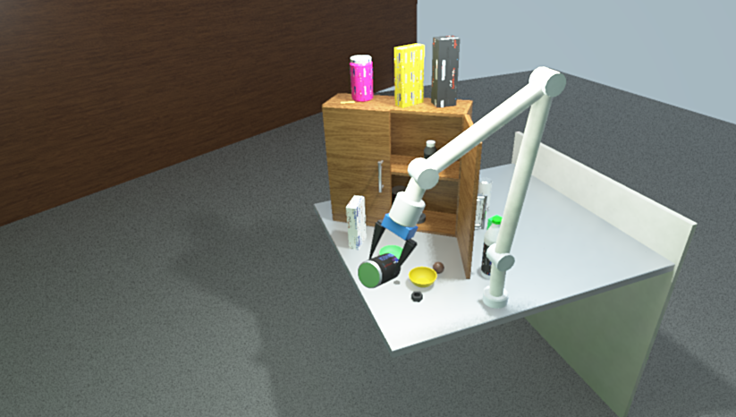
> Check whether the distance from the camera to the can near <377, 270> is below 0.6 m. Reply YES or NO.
NO
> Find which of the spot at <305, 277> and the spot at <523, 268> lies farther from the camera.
the spot at <305, 277>
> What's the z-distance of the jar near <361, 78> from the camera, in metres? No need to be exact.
about 1.6 m
